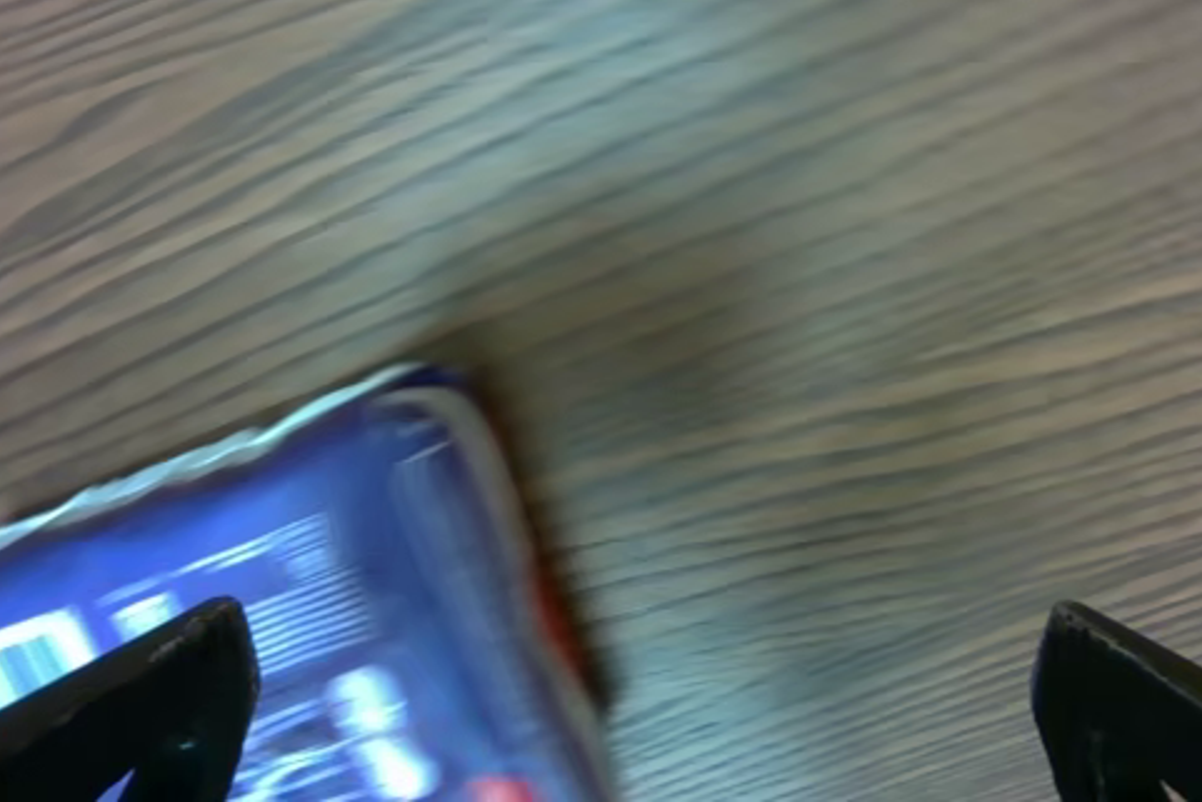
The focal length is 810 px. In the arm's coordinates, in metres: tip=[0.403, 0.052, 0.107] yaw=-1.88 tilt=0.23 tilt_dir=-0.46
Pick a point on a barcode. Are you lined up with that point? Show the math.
Barcode: pixel (1, 665)
Going straight down, the gripper lands at: (625, 399)
Gap right in the picture ≈ -0.121 m
Gap up in the picture ≈ -0.039 m
Picture right, in the arm's axes = (cos(yaw), sin(yaw)) = (cos(-1.88), sin(-1.88)) = (-0.304, -0.953)
Picture up, in the arm's axes = (-sin(yaw), cos(yaw)) = (0.953, -0.304)
Move = gap right × picture right + gap up × picture up = -0.121 × (-0.304, -0.953) + (-0.039) × (0.953, -0.304) = (0.000, 0.127) m
New position = tip + move = (0.403, 0.052) + (0.000, 0.127) = (0.403, 0.179) m
Length of the move = √(0.000² + 0.127²) = 0.127 m
Lined up (within 0.02 m)? 0.127 ≥ 0.02, so no
